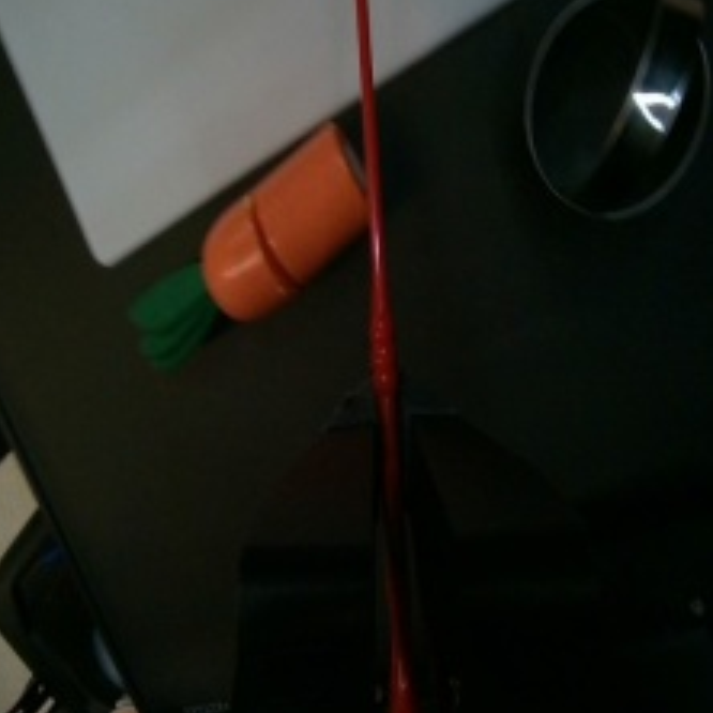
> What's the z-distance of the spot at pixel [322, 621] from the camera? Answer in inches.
approximately 2.8 inches
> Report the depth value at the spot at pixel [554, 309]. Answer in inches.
approximately 8.0 inches
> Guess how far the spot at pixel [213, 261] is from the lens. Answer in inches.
approximately 8.0 inches
